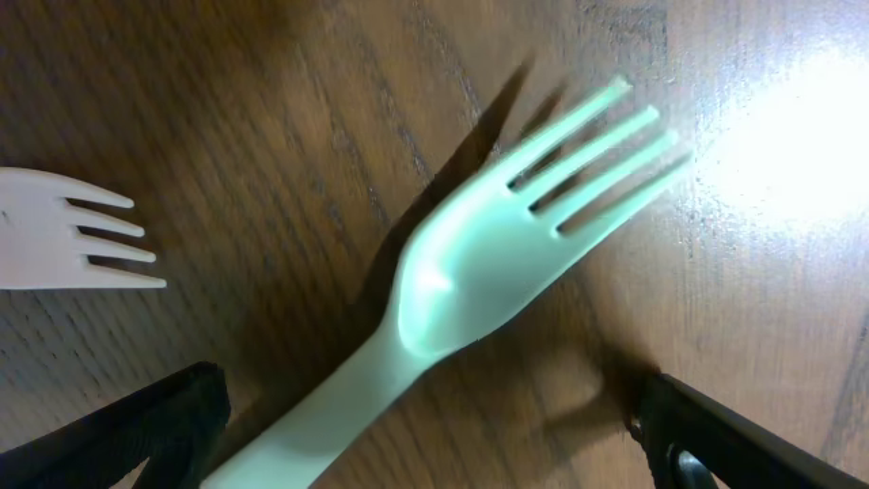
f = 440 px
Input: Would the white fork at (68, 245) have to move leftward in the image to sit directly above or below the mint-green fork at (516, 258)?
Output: no
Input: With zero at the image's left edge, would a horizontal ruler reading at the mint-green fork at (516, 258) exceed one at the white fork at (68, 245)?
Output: yes
